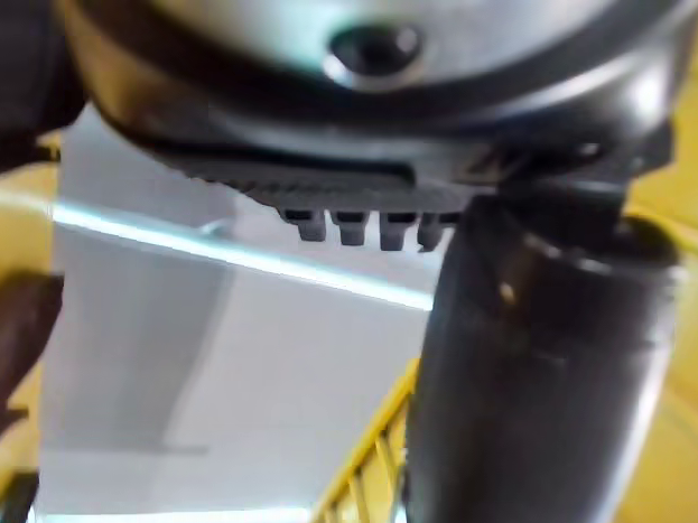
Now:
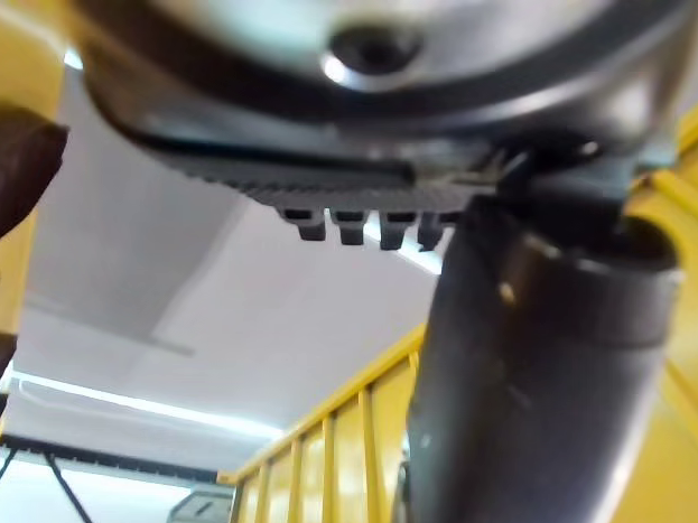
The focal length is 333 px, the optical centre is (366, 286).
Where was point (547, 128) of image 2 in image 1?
on the gripper
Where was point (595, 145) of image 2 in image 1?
on the gripper
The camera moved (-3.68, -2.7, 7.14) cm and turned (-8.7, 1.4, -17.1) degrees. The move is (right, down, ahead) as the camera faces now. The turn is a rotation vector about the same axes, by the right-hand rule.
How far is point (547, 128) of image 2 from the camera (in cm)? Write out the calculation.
In image 1: it moves with the camera, so can't triangulate
Depth by eye ≈ 4.9 cm
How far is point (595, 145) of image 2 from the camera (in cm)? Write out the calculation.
In image 1: it moves with the camera, so can't triangulate
Depth by eye ≈ 5.1 cm
